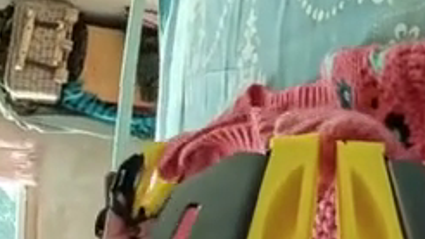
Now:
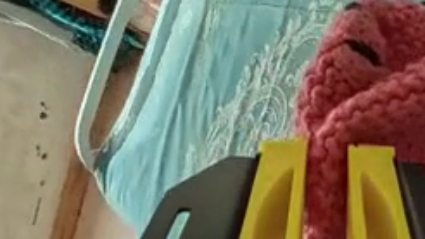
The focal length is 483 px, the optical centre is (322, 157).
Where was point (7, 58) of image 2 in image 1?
[74, 164]
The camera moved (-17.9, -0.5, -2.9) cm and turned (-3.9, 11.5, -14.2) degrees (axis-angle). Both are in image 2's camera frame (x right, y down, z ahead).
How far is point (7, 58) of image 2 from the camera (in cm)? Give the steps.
In image 1: (74, 164)
Lens distortion: too large to triangulate
Estimated depth ≈ 258.8 cm
